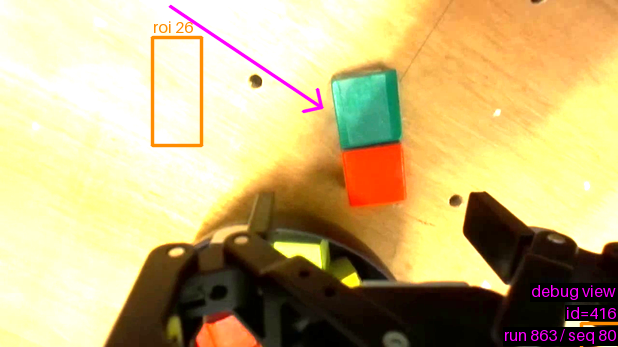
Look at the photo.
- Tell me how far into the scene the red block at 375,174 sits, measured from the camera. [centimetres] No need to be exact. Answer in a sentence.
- It's 22 centimetres away.
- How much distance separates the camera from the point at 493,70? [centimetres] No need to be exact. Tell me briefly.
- Somewhere near 22 centimetres.
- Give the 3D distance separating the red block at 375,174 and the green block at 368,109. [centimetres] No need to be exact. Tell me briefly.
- Looks like 4 centimetres.
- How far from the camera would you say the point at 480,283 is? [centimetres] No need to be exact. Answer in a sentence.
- That's 27 centimetres.
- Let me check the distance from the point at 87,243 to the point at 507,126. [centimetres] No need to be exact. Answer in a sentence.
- The distance is about 32 centimetres.
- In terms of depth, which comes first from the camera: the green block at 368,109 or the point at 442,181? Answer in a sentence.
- The green block at 368,109 is nearer.
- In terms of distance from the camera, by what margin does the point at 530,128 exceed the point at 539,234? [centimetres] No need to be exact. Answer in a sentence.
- It's 11 centimetres farther away.
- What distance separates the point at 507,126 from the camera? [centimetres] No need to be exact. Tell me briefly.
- About 23 centimetres.
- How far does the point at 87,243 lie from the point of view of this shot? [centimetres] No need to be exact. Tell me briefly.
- Looks like 28 centimetres.
